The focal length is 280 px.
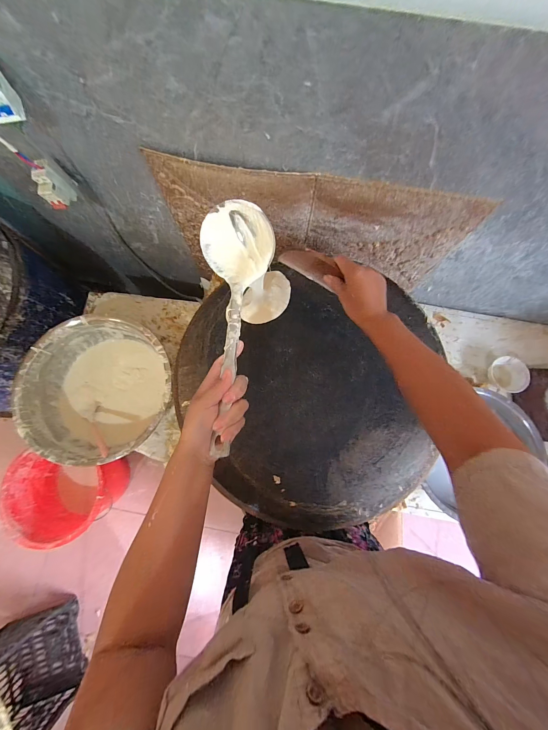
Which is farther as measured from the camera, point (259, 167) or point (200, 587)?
point (200, 587)

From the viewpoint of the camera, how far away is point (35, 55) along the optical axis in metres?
0.410

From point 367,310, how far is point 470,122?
0.292 m

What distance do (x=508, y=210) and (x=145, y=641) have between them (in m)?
0.867

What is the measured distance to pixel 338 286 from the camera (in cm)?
47.9

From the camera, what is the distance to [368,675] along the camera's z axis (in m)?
0.202

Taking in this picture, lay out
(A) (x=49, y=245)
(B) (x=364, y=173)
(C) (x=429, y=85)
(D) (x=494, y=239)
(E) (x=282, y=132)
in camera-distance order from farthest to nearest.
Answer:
(A) (x=49, y=245), (D) (x=494, y=239), (B) (x=364, y=173), (E) (x=282, y=132), (C) (x=429, y=85)

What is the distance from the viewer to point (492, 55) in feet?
1.070

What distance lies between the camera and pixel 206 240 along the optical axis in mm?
420

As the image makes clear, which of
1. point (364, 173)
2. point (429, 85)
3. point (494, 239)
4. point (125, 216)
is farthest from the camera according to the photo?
point (125, 216)

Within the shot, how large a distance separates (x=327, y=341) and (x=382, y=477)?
0.279 metres

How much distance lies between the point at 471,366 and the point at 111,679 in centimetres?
102.4

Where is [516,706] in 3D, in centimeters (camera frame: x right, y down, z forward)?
(14.5, 20.4, 16.6)

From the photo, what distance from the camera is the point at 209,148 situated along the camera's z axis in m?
0.516

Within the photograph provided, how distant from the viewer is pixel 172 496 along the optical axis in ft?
1.145

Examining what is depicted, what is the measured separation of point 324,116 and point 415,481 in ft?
2.067

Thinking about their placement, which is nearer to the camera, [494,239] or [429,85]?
[429,85]

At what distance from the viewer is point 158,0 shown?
32.7cm

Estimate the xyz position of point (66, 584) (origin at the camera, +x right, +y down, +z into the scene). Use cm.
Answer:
(-91.4, 96.6, 122.7)

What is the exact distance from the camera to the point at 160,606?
32.0cm

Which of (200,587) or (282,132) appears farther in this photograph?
(200,587)

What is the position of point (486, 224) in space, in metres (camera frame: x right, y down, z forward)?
(0.436, -0.289, 0.573)

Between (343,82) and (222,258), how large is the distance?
0.282 meters
